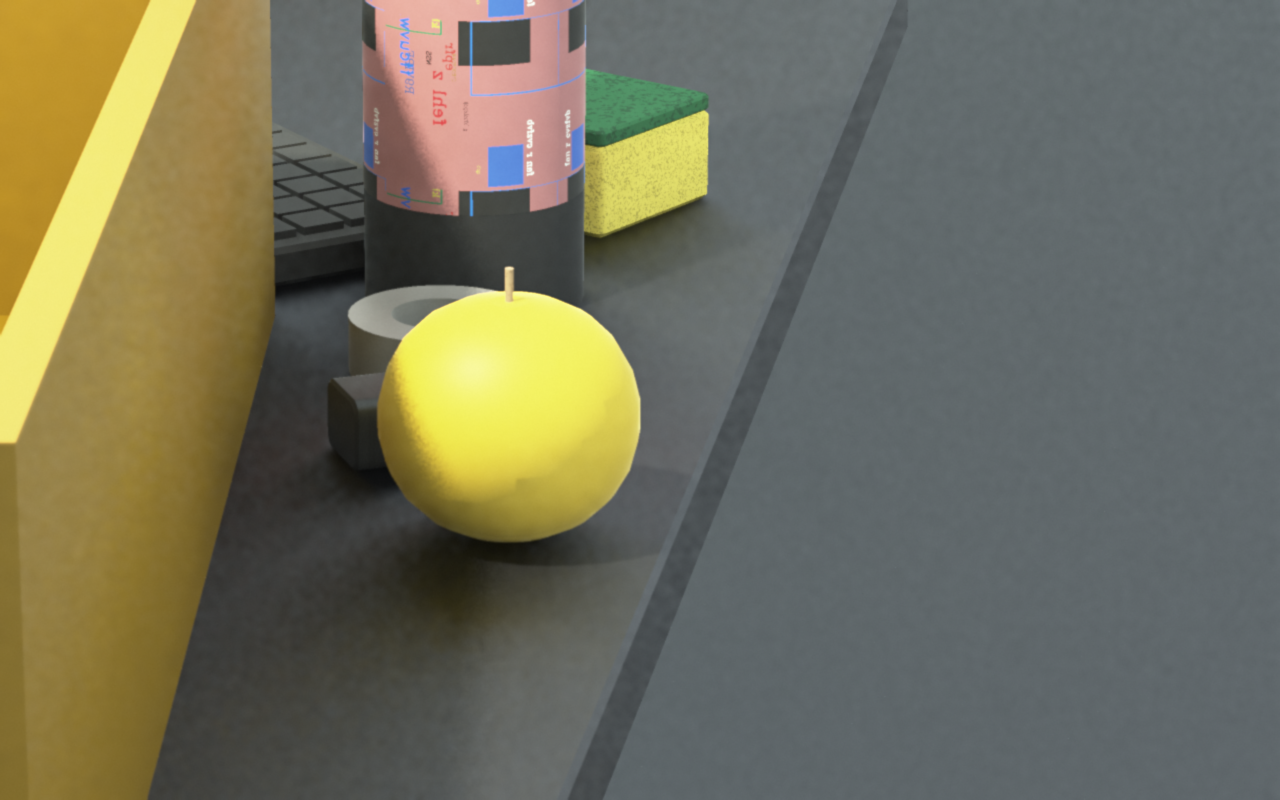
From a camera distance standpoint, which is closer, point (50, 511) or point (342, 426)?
point (50, 511)

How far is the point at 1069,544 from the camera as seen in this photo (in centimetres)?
371.7

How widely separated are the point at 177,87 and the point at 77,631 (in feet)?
0.786

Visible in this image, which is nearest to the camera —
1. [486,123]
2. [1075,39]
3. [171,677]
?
[171,677]

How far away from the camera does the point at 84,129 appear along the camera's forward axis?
1.480 metres

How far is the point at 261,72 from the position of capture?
4.755 feet

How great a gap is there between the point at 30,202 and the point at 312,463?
0.175 meters

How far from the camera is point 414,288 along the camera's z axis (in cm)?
148.3

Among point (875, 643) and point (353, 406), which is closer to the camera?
point (353, 406)

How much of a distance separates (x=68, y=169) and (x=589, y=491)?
28.2 cm

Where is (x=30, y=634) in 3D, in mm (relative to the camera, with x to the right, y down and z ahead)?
(-126, 49, 918)

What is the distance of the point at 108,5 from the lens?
146.6 centimetres

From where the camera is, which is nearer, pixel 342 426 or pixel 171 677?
pixel 171 677

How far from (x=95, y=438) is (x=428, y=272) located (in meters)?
0.484

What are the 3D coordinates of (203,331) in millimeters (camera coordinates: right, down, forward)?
(-125, -20, 1270)

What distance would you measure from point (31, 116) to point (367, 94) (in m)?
0.114

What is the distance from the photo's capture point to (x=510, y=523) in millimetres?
1289

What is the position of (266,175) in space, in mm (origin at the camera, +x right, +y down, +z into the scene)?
(-124, -75, 1473)

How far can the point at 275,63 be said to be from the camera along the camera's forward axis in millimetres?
1830

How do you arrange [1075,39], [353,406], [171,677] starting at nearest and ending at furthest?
[171,677], [353,406], [1075,39]

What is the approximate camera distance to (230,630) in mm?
1247

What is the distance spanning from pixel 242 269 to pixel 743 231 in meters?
0.277

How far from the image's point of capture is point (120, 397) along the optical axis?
1.070 metres
